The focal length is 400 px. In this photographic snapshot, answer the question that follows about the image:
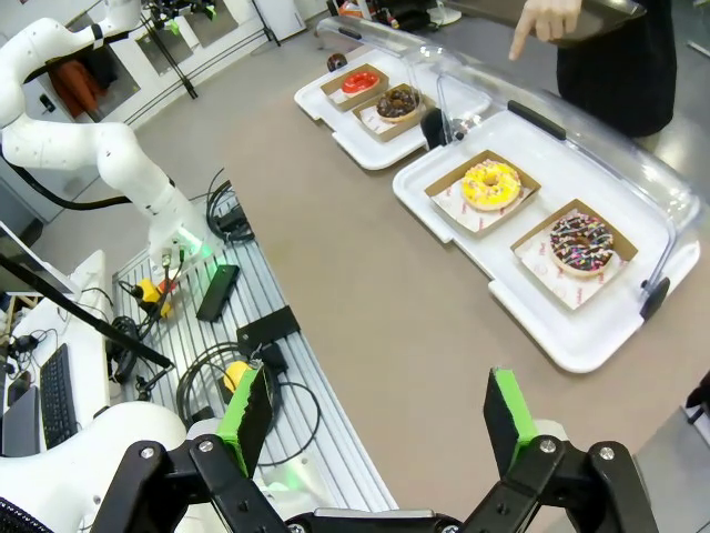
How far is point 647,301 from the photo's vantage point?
401mm

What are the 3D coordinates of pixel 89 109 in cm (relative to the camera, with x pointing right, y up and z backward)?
(-276.5, 173.8, -325.0)

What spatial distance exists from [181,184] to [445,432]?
2.780m

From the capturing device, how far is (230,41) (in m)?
3.687

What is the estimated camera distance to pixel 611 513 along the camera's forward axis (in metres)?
0.065

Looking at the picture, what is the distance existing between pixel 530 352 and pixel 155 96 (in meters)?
4.532

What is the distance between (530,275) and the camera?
0.527m

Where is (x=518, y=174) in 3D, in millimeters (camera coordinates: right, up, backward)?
(264, 165, -598)

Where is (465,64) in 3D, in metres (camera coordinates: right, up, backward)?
(0.170, 0.326, -0.543)

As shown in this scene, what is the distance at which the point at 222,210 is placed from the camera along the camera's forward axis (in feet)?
3.466

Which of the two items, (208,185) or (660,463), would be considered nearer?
(660,463)

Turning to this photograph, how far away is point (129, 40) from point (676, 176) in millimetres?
4509

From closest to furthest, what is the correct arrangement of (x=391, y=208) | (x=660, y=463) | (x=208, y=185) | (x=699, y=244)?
1. (x=699, y=244)
2. (x=391, y=208)
3. (x=660, y=463)
4. (x=208, y=185)

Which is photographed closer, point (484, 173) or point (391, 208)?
point (484, 173)

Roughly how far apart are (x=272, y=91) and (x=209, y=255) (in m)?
2.534

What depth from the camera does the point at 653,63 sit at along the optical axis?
565 millimetres

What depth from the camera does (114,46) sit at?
3079mm

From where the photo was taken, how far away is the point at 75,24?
256.2 cm

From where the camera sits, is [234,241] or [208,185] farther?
[208,185]

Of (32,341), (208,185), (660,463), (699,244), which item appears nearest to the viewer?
(699,244)

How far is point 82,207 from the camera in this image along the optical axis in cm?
81.4

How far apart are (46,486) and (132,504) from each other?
0.305m

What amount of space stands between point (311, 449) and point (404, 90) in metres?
0.754
